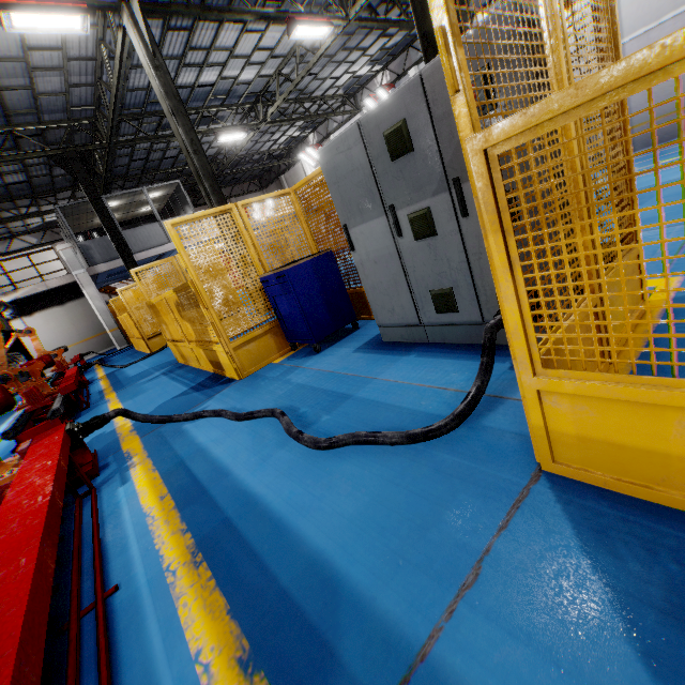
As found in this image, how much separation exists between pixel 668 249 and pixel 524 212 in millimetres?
3678

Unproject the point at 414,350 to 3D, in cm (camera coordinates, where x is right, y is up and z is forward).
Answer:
(75, -8, 356)

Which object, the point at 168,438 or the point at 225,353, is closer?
the point at 168,438

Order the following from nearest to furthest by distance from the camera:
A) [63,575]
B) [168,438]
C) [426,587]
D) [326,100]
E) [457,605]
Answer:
[457,605]
[426,587]
[63,575]
[168,438]
[326,100]

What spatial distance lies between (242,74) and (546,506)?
19.4 metres

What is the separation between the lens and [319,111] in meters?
23.1

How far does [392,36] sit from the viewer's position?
1692cm

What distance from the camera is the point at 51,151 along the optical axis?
43.6 ft

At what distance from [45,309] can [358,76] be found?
21.9 meters

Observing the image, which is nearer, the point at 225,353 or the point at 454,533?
the point at 454,533

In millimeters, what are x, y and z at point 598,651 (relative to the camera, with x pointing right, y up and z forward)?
(751, -904, 1003)

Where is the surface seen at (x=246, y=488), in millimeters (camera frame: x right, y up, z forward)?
(-668, -1018, 2387)

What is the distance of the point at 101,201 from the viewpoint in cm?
1411

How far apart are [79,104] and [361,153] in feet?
52.2

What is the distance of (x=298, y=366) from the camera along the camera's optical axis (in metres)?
4.47

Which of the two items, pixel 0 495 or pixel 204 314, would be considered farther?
pixel 204 314

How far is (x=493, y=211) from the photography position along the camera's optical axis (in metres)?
1.26

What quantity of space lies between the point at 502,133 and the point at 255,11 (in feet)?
43.7

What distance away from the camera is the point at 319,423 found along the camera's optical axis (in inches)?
113

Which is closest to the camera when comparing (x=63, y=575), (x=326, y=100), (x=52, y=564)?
(x=52, y=564)

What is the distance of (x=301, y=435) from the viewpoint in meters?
2.64

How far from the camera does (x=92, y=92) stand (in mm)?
12609

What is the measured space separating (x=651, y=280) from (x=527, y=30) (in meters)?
2.63
